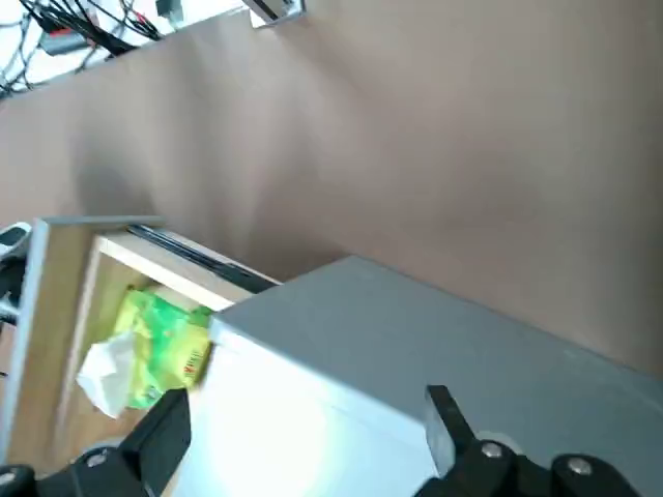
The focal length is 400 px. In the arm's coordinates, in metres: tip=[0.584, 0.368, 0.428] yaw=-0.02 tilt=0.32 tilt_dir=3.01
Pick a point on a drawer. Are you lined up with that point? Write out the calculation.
Drawer: pixel (84, 259)
Spot straight below the gripper: (424, 265)
Offset right in the image ≈ -0.305 m
Offset up in the image ≈ 0.029 m
Image right, in the arm's axes = (cos(yaw), sin(yaw)) = (cos(-0.02), sin(-0.02)) = (1.000, -0.020)
Image up, in the arm's axes = (-sin(yaw), cos(yaw)) = (0.020, 1.000)
Move = offset right · image right + offset up · image up = -0.305 · (1.000, -0.020) + 0.029 · (0.020, 1.000) = (-0.304, 0.035) m
Target = tip + move = (0.584, 0.368) + (-0.304, 0.035) = (0.280, 0.403) m
Distance to move = √((-0.304)² + 0.035²) = 0.306 m
Lined up (within 0.02 m)? 0.306 ≥ 0.02, so no
